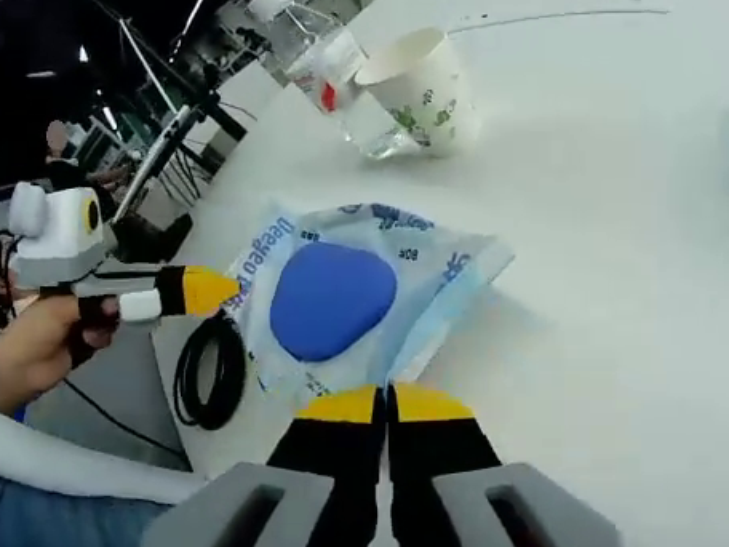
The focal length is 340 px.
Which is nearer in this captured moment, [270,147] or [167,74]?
[270,147]

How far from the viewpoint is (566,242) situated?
15.2 cm

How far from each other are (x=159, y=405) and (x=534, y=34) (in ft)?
1.960

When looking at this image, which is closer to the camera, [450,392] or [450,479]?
[450,479]

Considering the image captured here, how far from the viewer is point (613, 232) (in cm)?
13.6

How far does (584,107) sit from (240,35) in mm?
5818

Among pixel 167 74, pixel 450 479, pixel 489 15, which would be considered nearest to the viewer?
pixel 450 479

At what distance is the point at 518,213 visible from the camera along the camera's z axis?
17.8 centimetres

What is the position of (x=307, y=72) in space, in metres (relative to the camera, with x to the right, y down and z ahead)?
(-0.043, -0.146, 0.214)

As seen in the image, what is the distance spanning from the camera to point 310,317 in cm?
17.6

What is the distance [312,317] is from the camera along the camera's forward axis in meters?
0.176

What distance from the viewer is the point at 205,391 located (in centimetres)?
28.9

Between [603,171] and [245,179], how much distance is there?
492 millimetres

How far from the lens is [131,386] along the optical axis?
353 millimetres

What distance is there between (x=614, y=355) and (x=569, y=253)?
0.058m

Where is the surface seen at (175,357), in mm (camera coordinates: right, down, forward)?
(-236, 111, 368)

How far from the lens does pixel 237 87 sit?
182.5 centimetres

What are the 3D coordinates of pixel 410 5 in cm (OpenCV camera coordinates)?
(8.8, -53.0, 51.2)

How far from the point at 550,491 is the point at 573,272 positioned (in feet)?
0.402

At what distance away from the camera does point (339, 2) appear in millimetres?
3208

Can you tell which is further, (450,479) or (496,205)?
(496,205)

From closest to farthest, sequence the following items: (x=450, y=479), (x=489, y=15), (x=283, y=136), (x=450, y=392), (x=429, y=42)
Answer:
(x=450, y=479), (x=450, y=392), (x=429, y=42), (x=489, y=15), (x=283, y=136)

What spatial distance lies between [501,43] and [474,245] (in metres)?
0.264
